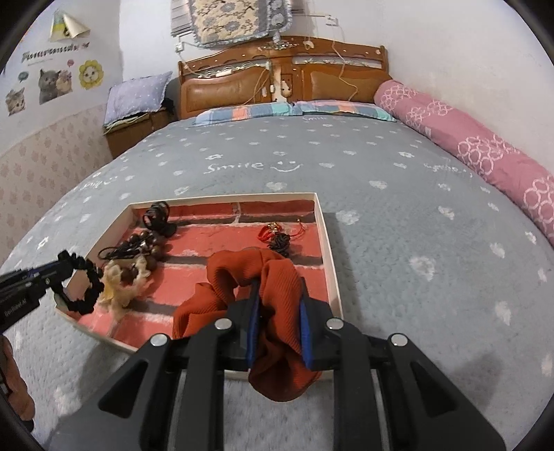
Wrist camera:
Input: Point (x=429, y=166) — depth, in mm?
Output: ~484 mm
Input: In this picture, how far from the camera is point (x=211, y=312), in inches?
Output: ~4.0 in
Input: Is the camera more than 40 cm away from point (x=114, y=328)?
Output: nope
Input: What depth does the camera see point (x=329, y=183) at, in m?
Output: ~0.408 m
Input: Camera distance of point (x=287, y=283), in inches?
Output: ~3.8 in
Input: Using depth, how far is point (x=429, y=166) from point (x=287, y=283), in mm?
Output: ~616 mm
